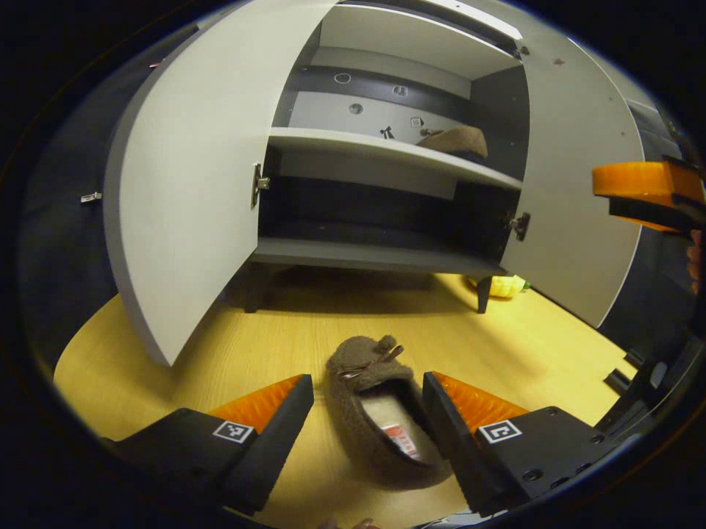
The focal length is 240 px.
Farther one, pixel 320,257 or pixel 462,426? Pixel 320,257
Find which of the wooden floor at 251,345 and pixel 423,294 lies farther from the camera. Pixel 423,294
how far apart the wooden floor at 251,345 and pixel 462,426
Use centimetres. 30.2 centimeters
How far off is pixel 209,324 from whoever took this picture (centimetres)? 31.8 centimeters
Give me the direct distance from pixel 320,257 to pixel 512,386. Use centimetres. 37.5 centimeters
